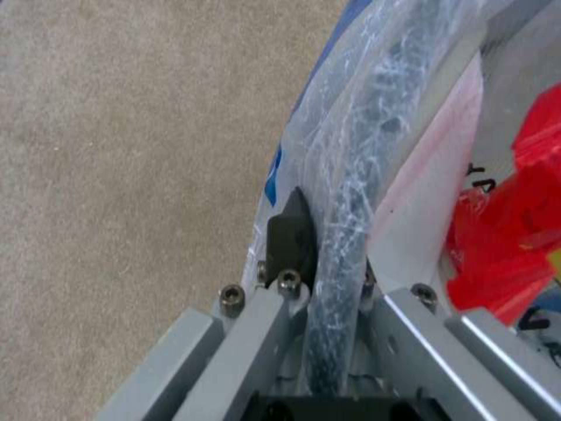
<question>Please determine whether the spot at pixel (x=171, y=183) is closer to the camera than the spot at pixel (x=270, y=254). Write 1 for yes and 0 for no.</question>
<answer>0</answer>
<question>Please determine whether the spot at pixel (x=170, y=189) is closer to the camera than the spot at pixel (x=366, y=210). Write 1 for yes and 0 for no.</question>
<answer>0</answer>
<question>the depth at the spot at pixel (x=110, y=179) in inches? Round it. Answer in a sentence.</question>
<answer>The spot at pixel (x=110, y=179) lies at roughly 17 inches from the camera.</answer>
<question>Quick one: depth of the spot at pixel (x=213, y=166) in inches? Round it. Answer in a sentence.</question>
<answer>Relative to the camera, the spot at pixel (x=213, y=166) sits at a depth of 18 inches.</answer>
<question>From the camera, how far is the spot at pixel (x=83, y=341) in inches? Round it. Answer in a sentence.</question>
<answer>Along the camera's viewing axis, the spot at pixel (x=83, y=341) is 15 inches out.</answer>
